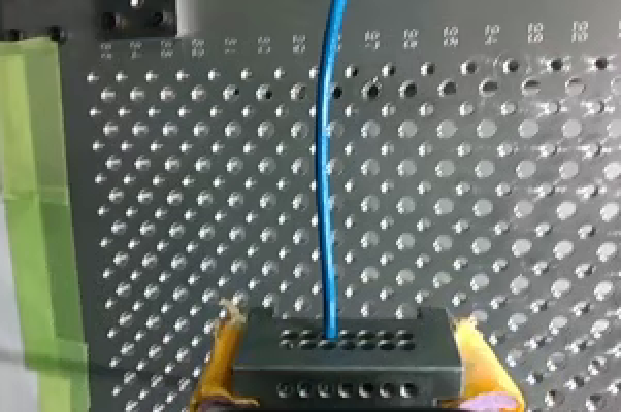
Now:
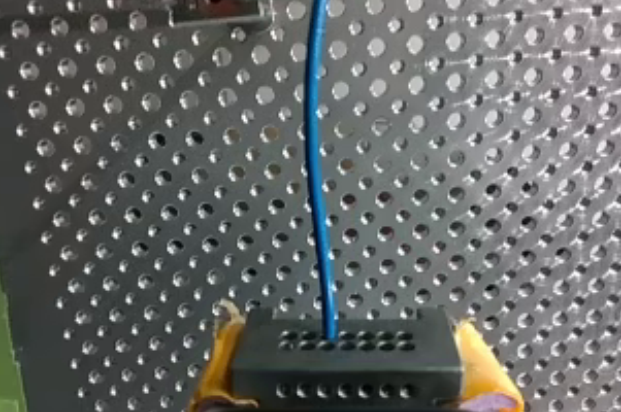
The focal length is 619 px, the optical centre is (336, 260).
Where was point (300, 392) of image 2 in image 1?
moved
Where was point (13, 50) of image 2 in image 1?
[122, 393]
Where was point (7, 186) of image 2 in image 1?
out of view
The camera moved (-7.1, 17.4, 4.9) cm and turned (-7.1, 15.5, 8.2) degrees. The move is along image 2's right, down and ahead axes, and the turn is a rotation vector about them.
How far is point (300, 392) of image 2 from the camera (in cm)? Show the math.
Same point in image 1: it moved, so can't triangulate
Depth ≈ 11.8 cm
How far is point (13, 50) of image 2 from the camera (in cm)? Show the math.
Same point in image 1: (122, 393)
Lens distortion: small
With the camera's turn undone = (122, 393) rotated by (7.1, -15.5, -8.2) degrees = (-62, 372)
Parallax in y = 372 - 50 = 322 px
Pixels from centre = 372 - 260 = 112 px
Depth = (focal length × move down - pixels from centre × move ahead) / parallax = (619 × 17.4 - 112 × 4.9) / 322 = (10770.6 - 548.8) / 322 = 10221.8 / 322 = 31.7 cm
